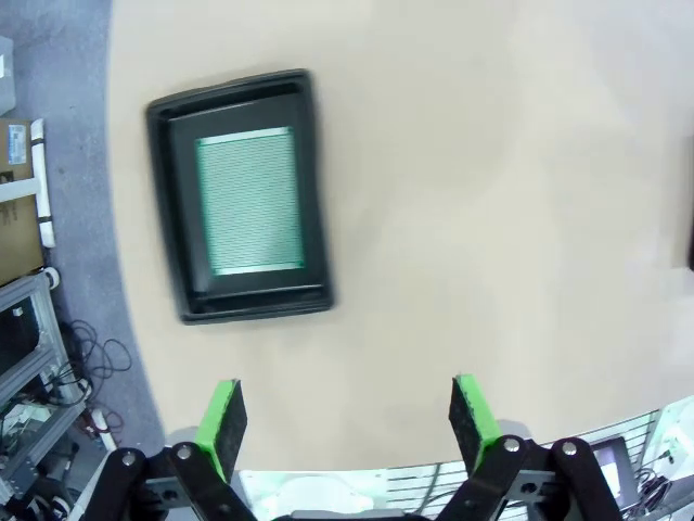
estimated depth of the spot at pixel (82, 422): 143.4 centimetres
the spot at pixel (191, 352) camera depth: 36.0 centimetres
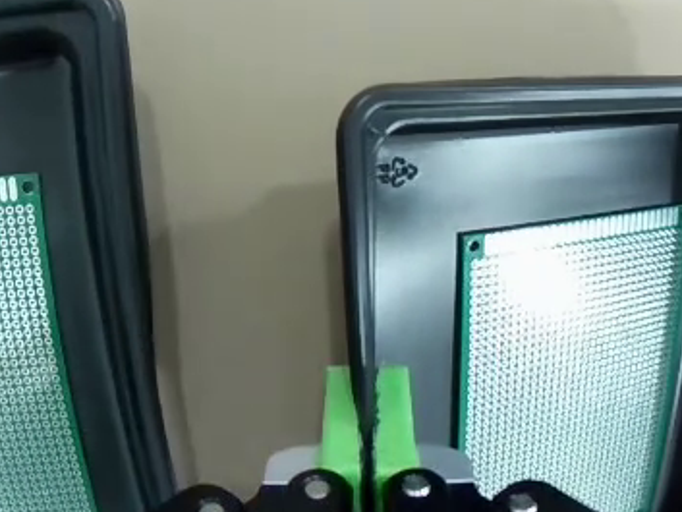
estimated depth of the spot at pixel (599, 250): 18.2 centimetres
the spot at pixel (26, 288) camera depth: 15.8 centimetres
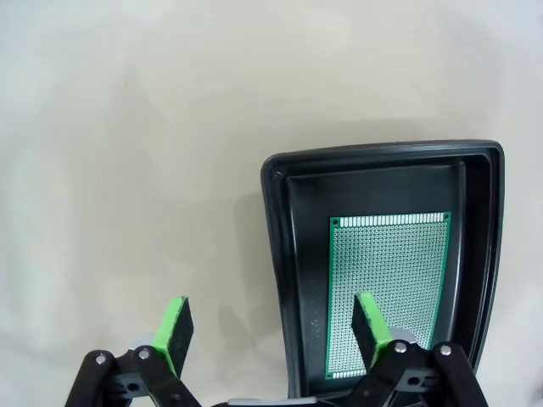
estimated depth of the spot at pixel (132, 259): 17.9 centimetres
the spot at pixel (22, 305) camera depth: 18.9 centimetres
